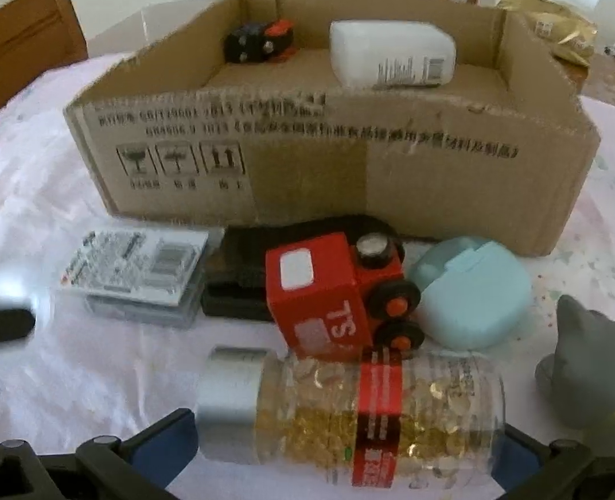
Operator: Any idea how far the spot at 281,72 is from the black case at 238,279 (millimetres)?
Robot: Measured in 3D, the distance from the spot at 281,72 to the black case at 238,279 is 219 millimetres.
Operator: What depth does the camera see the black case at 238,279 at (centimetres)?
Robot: The depth of the black case at 238,279 is 18.4 centimetres.
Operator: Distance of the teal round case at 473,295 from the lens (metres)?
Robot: Looking through the camera, the teal round case at 473,295 is about 0.162 metres away.
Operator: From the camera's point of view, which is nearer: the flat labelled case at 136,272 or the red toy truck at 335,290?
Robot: Checking the flat labelled case at 136,272 against the red toy truck at 335,290, the one with less depth is the red toy truck.
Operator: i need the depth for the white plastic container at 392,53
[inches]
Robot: In camera coordinates, the white plastic container at 392,53 has a depth of 10.9 inches.
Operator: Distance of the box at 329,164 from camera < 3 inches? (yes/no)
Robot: no
